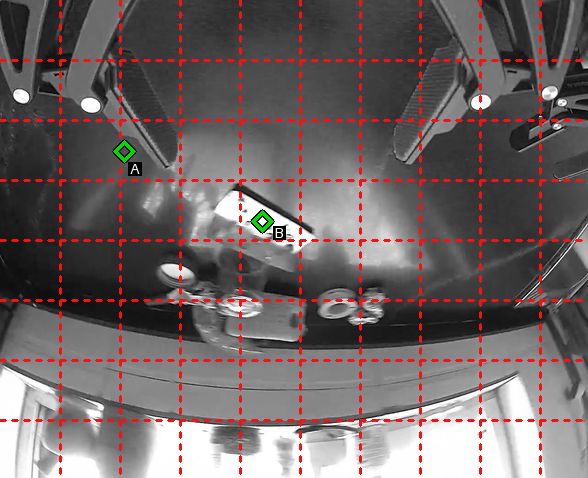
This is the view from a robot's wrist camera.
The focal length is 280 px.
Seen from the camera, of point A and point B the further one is point B.
